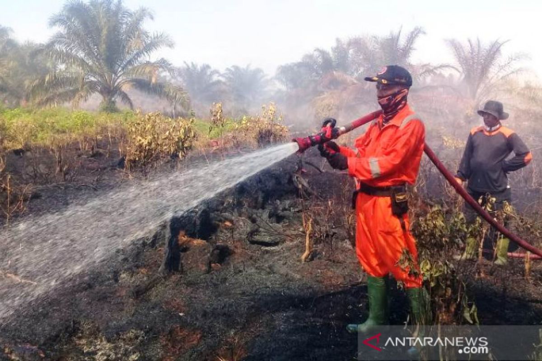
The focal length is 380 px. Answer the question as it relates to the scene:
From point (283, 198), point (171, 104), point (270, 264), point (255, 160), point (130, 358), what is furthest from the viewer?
point (171, 104)

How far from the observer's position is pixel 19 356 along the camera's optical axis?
2.70 meters

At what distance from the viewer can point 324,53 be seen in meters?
20.9

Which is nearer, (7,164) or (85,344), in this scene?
(85,344)

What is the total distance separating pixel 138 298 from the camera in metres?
3.46

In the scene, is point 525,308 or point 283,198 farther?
point 283,198

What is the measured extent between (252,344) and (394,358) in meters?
0.97

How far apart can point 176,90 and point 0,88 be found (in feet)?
29.2

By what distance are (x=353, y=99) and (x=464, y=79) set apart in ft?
14.5

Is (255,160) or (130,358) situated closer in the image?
(130,358)

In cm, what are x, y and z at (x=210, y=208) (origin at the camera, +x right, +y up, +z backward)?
(-84, -40, -536)

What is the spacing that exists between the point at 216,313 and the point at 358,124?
1.90m

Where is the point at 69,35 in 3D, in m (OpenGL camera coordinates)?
(-7.67, 5.51, -14.55)

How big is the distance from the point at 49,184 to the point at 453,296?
626cm

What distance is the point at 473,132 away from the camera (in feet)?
13.9

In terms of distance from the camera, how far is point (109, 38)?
1480cm

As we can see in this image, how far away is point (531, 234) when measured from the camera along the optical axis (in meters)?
4.16

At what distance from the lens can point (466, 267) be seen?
373 centimetres

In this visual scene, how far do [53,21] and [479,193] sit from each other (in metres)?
15.9

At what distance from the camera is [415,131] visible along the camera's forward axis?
2.42m

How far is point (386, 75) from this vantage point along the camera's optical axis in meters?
2.55

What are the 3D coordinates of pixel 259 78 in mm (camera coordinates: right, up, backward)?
(-1084, 10021, -37469)

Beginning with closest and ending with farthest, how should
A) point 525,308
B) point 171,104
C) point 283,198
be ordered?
point 525,308, point 283,198, point 171,104
